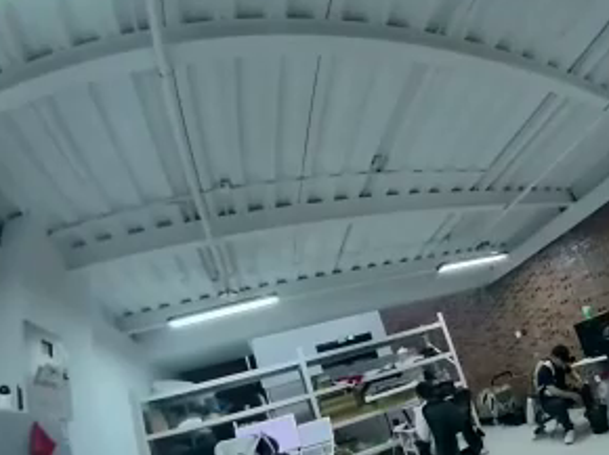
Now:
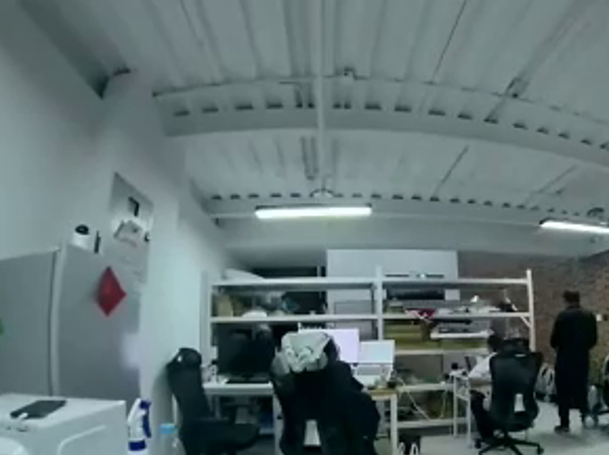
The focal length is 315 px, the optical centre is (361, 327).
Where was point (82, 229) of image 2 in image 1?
[4, 389]
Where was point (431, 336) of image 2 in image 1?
[366, 400]
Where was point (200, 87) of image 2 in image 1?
[91, 219]
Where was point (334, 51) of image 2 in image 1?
[207, 168]
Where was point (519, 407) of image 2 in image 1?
[463, 445]
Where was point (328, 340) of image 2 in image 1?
[259, 440]
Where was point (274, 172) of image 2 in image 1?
[178, 281]
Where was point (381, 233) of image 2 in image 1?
[296, 314]
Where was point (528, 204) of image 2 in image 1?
[423, 254]
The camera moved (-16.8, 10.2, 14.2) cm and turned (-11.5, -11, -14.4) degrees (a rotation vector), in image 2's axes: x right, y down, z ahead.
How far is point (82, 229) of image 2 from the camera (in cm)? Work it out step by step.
Same point in image 1: (4, 389)
Lens distortion: too large to triangulate
Estimated depth ≈ 102.6 cm
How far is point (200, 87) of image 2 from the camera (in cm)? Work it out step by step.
Same point in image 1: (91, 219)
Lens distortion: too large to triangulate
Estimated depth ≈ 171.2 cm
